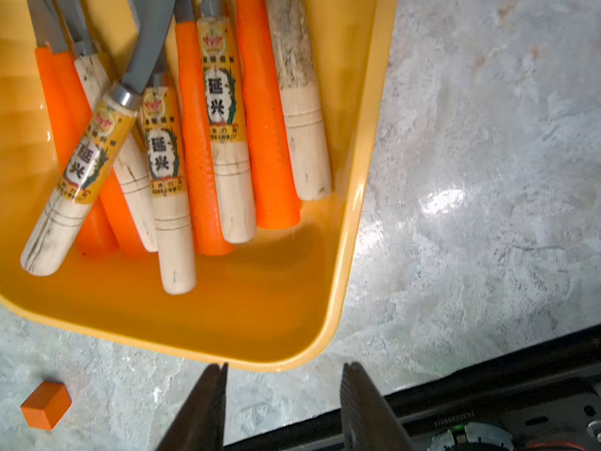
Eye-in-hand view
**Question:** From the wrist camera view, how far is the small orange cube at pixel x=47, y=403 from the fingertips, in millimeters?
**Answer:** 378 millimeters

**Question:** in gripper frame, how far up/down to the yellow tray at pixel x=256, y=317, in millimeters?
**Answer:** 81 millimeters down

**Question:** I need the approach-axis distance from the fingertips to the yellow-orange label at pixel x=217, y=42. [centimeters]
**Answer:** 13.9 centimeters

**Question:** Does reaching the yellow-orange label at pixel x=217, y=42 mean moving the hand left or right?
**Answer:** left

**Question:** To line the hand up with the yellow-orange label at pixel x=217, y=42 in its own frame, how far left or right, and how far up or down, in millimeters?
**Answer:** 35 millimeters left, 75 millimeters up

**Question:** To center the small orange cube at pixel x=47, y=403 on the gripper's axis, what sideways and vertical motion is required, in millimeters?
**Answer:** 242 millimeters left, 249 millimeters down

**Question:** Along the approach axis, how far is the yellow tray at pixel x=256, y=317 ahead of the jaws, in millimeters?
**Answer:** 101 millimeters

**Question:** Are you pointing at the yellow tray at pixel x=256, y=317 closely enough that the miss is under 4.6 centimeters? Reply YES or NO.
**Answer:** NO

